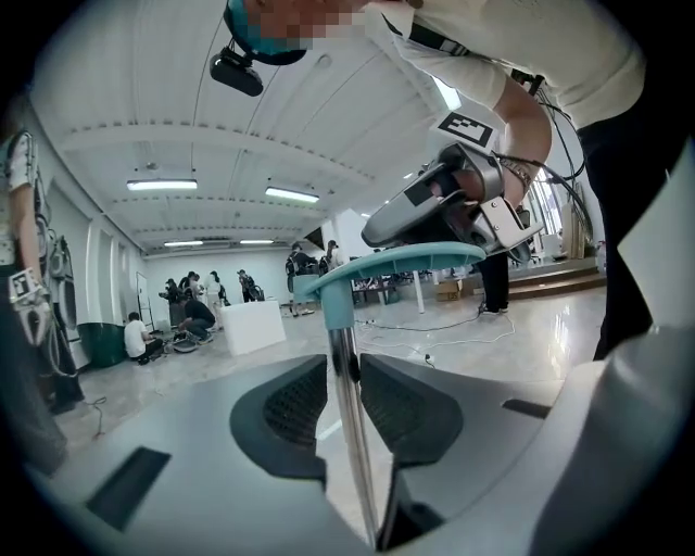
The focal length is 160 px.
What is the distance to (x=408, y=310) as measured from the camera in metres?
2.834

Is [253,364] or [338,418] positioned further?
[253,364]

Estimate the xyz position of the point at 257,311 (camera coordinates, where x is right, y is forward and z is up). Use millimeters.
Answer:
(-1265, 2149, -494)

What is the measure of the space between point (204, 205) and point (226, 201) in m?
0.589

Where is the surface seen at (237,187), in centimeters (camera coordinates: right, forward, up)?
(-244.0, 300.3, 199.3)

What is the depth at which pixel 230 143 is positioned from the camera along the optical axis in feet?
5.487

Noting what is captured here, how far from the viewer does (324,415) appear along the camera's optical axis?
2.493ft

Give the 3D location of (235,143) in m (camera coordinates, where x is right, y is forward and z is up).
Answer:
(-1.616, 1.714, 1.925)

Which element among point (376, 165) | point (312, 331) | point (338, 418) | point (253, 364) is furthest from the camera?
point (376, 165)

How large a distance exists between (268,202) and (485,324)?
513.4 cm

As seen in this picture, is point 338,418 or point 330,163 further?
point 330,163

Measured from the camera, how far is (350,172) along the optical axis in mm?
3401

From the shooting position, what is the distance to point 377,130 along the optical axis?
232.5cm

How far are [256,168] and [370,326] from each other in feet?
11.717

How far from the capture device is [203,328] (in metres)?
2.511

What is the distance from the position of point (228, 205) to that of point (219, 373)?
13.048 feet

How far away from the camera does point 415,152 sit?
117.54 inches

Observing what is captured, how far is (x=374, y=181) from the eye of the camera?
13.086 feet

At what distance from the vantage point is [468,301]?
240.3cm

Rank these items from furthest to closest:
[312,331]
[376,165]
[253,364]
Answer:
1. [376,165]
2. [312,331]
3. [253,364]

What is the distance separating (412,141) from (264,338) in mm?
4433

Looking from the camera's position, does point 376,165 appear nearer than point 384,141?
No

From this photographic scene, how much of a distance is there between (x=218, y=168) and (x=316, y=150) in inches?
73.68
